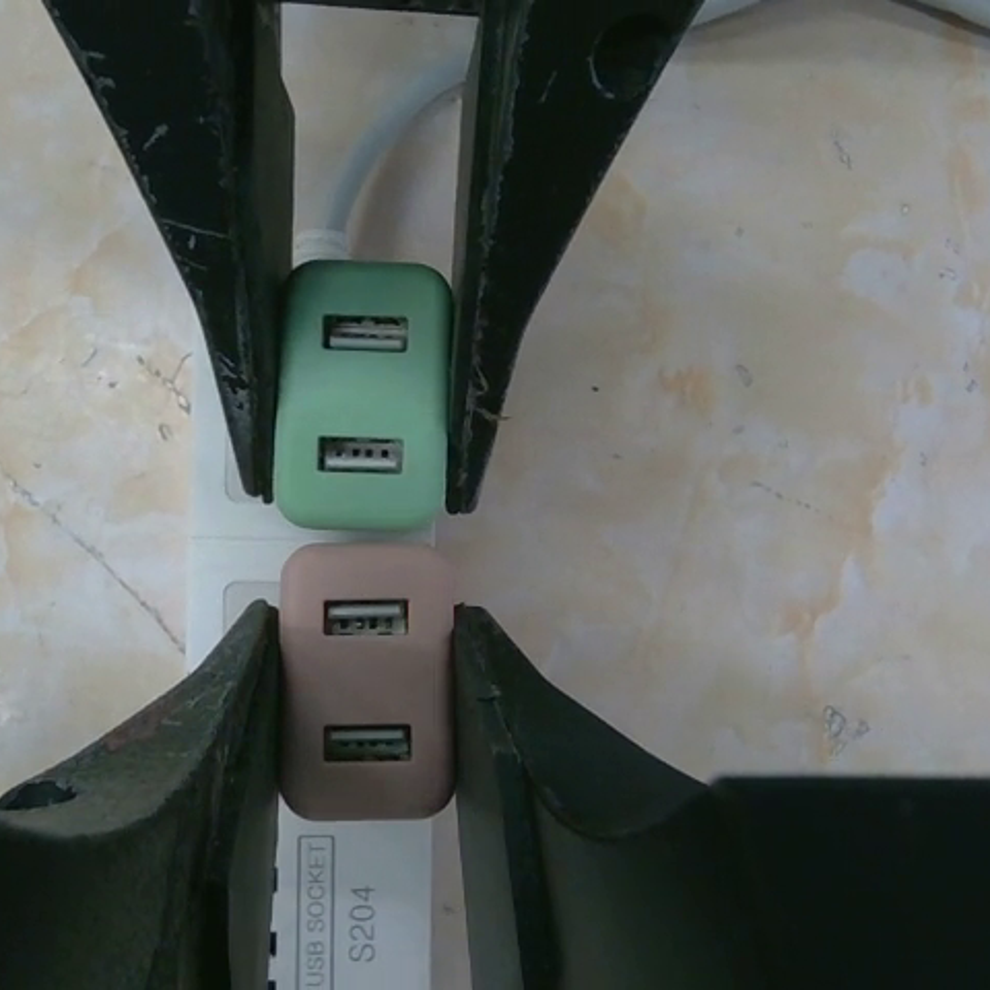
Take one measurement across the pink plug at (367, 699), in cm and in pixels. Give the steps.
Actual size: about 3.9 cm
Opposite edges: (367, 543), (367, 819)
Size in the image = 819 - 543 = 276 px
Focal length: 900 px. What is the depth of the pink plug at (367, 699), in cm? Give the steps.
Depth = focal length * actual size / size in the image = 900 * 3.9 / 276 = 12.7 cm
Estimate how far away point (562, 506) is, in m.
0.210
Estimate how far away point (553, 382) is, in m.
0.211
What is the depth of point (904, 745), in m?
0.213
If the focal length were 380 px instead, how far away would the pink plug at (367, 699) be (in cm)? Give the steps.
Depth = focal length * actual size / size in the image = 380 * 3.9 / 276 = 5.4 cm
